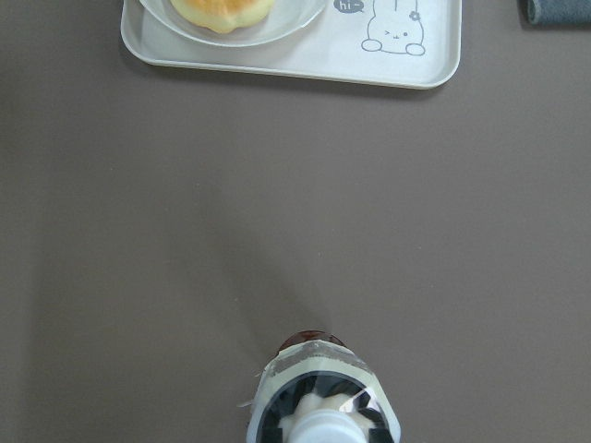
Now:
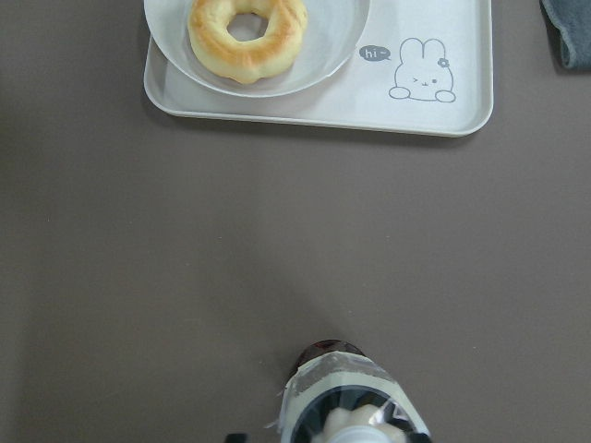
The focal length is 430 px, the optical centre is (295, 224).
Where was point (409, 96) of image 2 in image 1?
[380, 49]
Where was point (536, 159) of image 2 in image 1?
[498, 111]
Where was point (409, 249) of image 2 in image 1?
[376, 196]
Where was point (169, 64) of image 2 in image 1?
[146, 12]
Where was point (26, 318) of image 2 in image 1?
[14, 259]
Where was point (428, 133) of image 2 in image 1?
[397, 85]
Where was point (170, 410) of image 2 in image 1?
[153, 341]
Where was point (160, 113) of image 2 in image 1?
[138, 62]
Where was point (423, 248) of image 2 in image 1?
[389, 195]
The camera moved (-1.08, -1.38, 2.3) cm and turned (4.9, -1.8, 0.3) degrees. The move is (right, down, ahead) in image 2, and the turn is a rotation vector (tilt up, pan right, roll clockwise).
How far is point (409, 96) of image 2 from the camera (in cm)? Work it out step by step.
Match in image 1: (380, 49)
Lens distortion: small
Without the rotation = (380, 49) rotated by (-4.9, 1.8, -0.3) degrees = (391, 89)
Parallax in x = 391 - 409 = -18 px
Pixels from centre = 391 - 295 = 96 px
Depth = (focal length * move right - pixels from centre * move ahead) / parallax = (430 * (-1.08) - 96 * 2.3) / (-18) = (-464.4 - 220.8) / (-18) = -685.2 / (-18) = 38.1 cm
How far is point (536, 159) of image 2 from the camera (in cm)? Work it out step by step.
Match in image 1: (498, 111)
Lens distortion: small
Without the rotation = (498, 111) rotated by (-4.9, 1.8, -0.3) degrees = (510, 147)
Parallax in x = 510 - 536 = -26 px
Pixels from centre = 510 - 295 = 215 px
Depth = (focal length * move right - pixels from centre * move ahead) / parallax = (430 * (-1.08) - 215 * 2.3) / (-26) = (-464.4 - 494.5) / (-26) = -958.9 / (-26) = 36.9 cm
